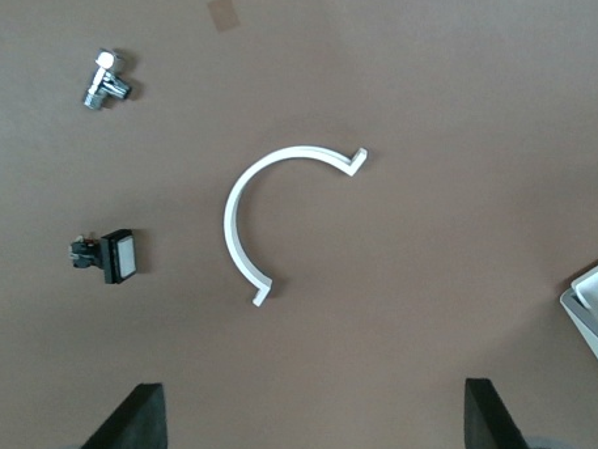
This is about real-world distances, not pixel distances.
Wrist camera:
distance pixel [49, 185] to pixel [140, 156]:
10.2 cm
est. distance pixel [580, 378] to pixel [427, 123]:
35.0 cm
pixel [322, 253] z distance from camera:
54.8 cm
camera range to pixel [427, 123]:
50.3 cm
measured depth of pixel [140, 156]:
53.5 cm
